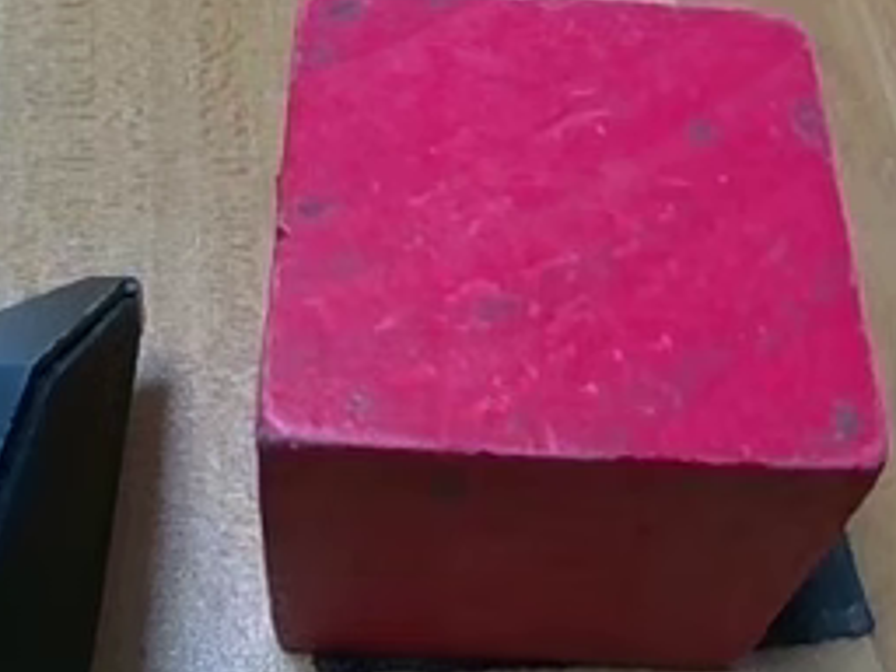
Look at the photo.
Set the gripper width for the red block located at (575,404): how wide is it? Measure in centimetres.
approximately 3.9 cm

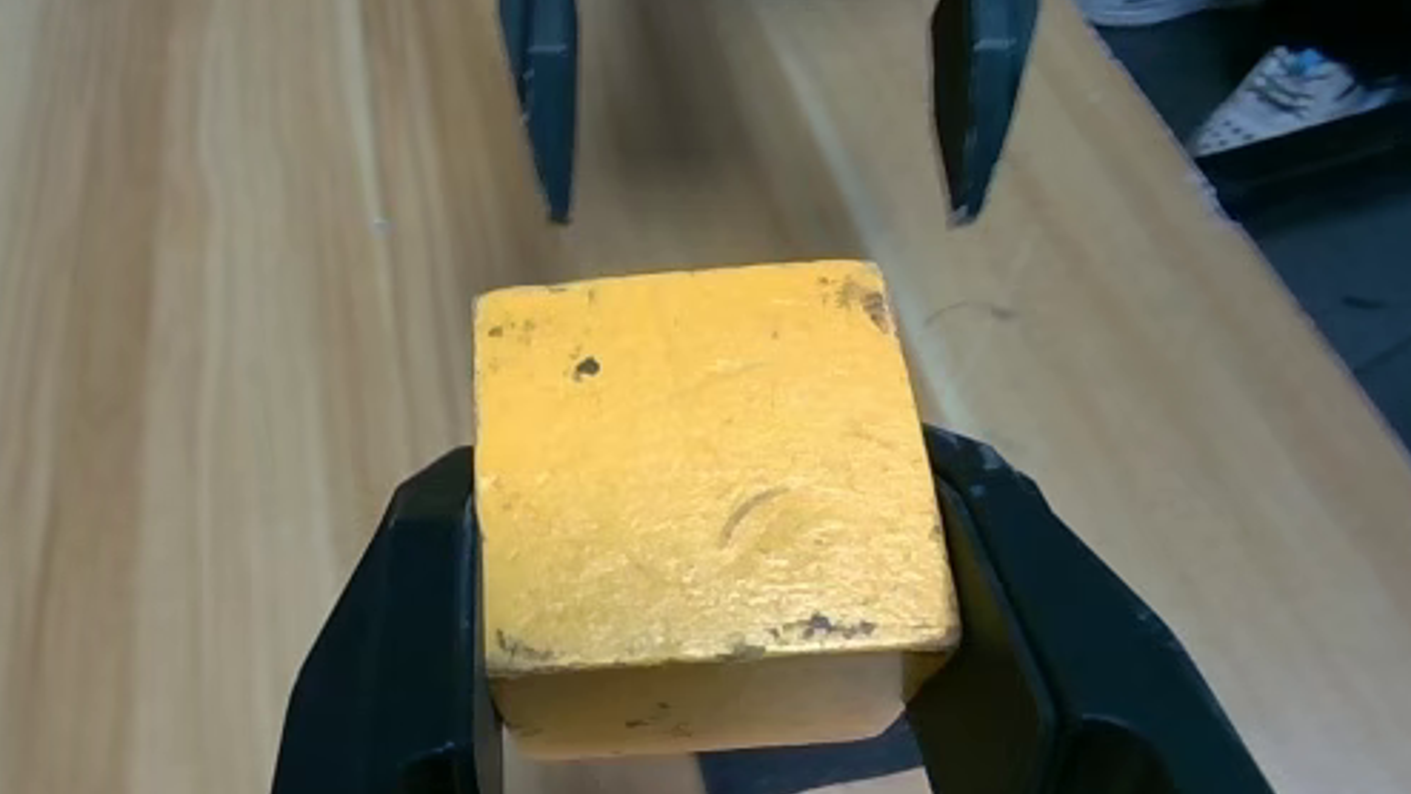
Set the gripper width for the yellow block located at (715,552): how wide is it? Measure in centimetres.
approximately 3.9 cm

